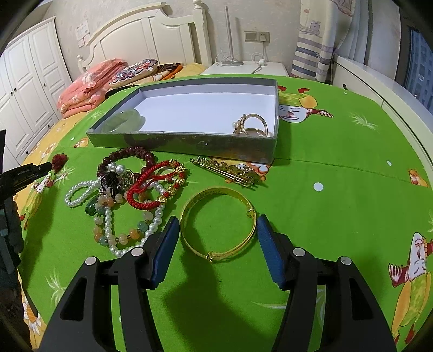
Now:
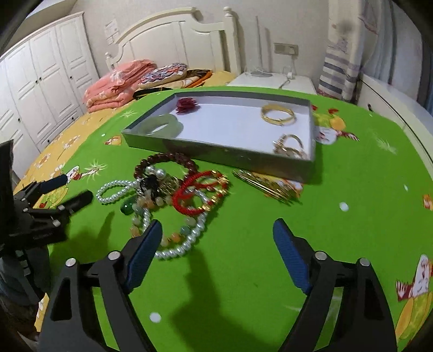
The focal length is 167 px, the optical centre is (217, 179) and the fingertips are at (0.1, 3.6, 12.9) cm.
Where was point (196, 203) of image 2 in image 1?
[154, 196]
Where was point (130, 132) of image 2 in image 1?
[94, 131]
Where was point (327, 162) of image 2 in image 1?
[295, 140]
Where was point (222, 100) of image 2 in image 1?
[186, 89]
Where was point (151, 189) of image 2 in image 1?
[111, 186]
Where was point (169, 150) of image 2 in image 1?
[130, 145]
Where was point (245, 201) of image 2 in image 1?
[203, 189]
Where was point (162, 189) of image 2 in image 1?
[121, 185]
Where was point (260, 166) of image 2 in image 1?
[221, 151]
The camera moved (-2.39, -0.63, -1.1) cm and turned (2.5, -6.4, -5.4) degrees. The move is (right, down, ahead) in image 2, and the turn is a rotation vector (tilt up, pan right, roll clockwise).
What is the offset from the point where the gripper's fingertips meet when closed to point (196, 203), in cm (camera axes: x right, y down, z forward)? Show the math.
Match in image 1: (154, 196)
Lens distortion: too large to triangulate
Depth by eye ≈ 16.9 cm
Right of the camera = (x - centre x) · depth / focal length = (196 - 217) · 16.9 / 167 = -2.1 cm
Down from the camera = (y - centre y) · depth / focal length = (203 - 179) · 16.9 / 167 = 2.4 cm
Offset = (right, down, depth) - fingertips = (-2.1, 2.4, 16.9) - (0.1, 3.6, 12.9) = (-2.2, -1.2, 4.0) cm
If I closed now, would that point be between the fingertips? no
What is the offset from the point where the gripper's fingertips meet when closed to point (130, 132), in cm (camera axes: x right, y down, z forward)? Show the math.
Match in image 1: (94, 131)
Lens distortion: too large to triangulate
Depth by eye ≈ 25.8 cm
Right of the camera ≈ -15.4 cm
Down from the camera ≈ -8.3 cm
Offset = (right, down, depth) - fingertips = (-15.4, -8.3, 25.8) - (0.1, 3.6, 12.9) = (-15.5, -11.9, 12.9) cm
If I closed now, would that point be between the fingertips? no
